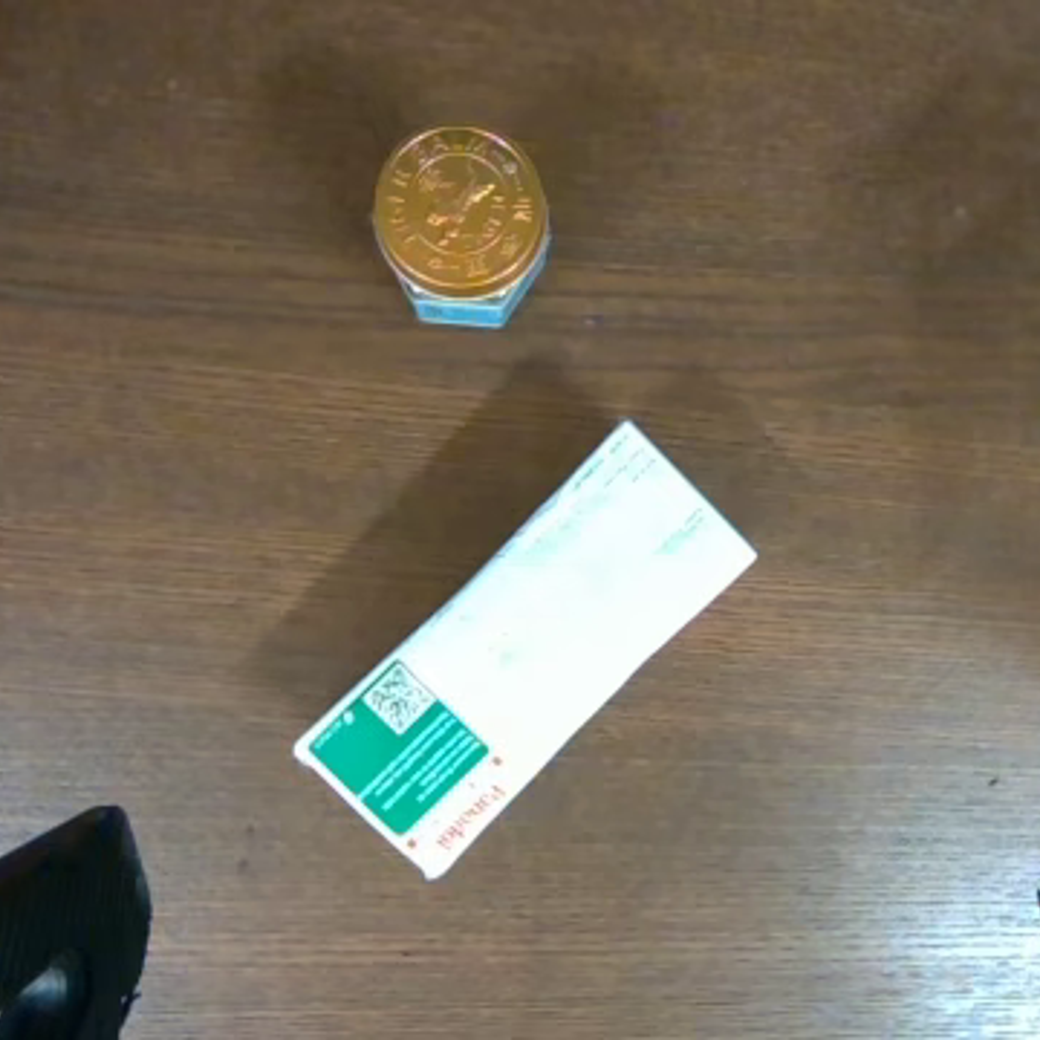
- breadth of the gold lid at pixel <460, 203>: 1.5 inches
